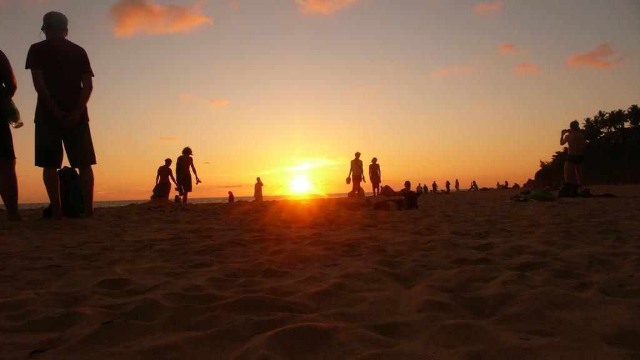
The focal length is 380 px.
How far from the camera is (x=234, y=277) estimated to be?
2580mm

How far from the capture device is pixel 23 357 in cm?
142

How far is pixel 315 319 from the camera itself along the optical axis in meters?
1.79

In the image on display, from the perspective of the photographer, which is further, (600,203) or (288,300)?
(600,203)

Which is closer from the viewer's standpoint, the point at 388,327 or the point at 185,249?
the point at 388,327

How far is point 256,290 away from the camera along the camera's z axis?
2.26 meters

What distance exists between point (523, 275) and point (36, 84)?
527cm

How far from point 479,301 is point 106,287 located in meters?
2.21

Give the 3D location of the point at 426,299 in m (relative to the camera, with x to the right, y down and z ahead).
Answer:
(0.58, 0.65, 2.06)

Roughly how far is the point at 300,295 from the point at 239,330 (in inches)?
21.2

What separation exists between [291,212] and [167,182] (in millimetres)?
4851

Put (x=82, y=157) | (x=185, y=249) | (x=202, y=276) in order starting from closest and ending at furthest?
1. (x=202, y=276)
2. (x=185, y=249)
3. (x=82, y=157)

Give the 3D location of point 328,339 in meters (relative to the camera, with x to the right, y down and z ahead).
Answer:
(0.03, 0.66, 1.57)

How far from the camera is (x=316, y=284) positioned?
7.80ft

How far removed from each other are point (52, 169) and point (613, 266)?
18.6 ft

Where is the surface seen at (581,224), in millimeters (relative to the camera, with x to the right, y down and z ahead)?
(3200, 547, 4629)

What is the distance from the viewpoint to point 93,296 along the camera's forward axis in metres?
2.14

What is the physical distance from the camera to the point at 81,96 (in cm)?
460

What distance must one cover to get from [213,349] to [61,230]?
3.81 m

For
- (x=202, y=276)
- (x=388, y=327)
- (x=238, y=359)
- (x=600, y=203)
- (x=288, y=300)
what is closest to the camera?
(x=238, y=359)

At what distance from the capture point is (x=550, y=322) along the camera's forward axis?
1749 mm

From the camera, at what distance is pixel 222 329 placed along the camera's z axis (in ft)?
5.53

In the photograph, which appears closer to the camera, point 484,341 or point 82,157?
point 484,341
